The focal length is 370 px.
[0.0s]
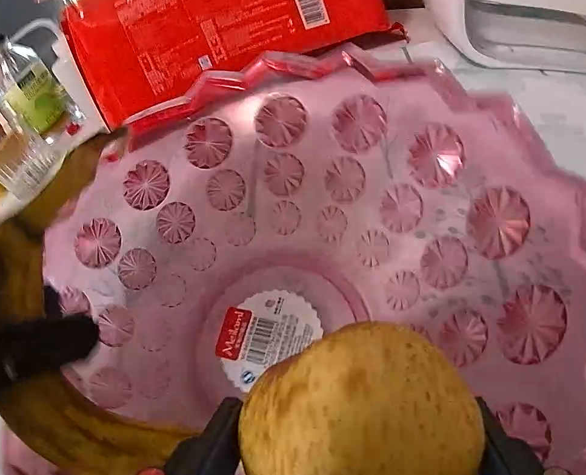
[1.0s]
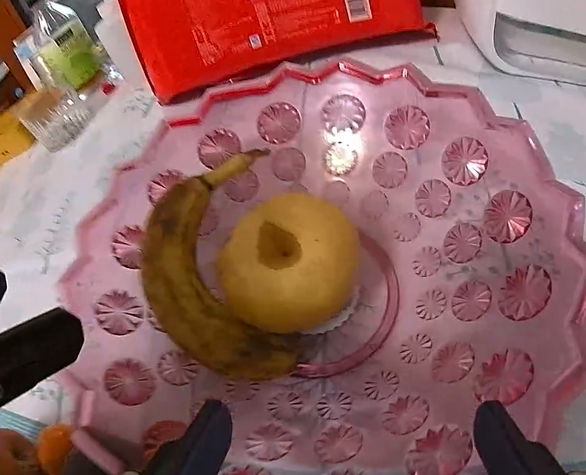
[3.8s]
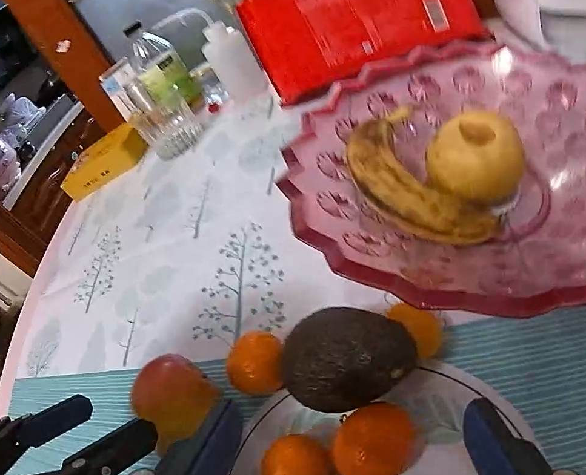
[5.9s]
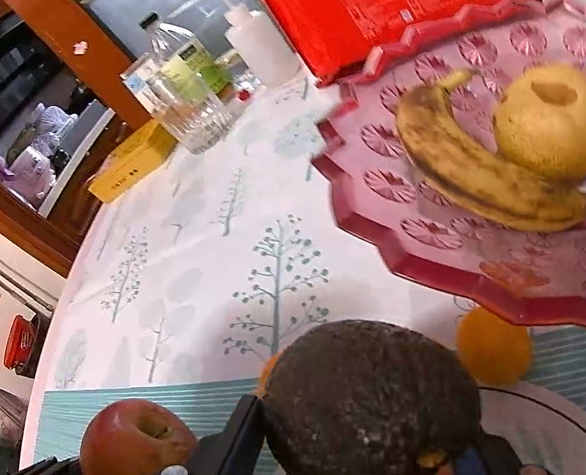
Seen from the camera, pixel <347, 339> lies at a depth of 3.5in.
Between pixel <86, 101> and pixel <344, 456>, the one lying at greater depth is pixel <86, 101>.
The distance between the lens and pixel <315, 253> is 9.9in.
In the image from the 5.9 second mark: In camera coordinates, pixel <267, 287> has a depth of 10.1in.
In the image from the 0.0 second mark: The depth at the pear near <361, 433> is 2.6in.
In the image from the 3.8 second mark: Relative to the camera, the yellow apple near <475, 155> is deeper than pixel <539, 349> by 1.5in.
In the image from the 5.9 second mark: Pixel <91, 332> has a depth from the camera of 15.1in.
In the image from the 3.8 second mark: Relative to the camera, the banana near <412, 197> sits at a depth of 8.7in.
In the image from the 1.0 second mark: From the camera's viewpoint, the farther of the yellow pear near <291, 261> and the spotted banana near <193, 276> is the spotted banana.
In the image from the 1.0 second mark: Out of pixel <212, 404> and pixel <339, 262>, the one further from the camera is pixel <339, 262>.
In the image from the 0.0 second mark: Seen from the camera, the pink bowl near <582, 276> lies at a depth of 3.7in.
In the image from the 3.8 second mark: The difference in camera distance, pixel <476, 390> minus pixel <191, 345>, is -4.3in.
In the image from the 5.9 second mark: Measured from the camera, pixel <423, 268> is 4.6in away.
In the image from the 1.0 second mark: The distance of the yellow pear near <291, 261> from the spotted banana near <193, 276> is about 2.3in.
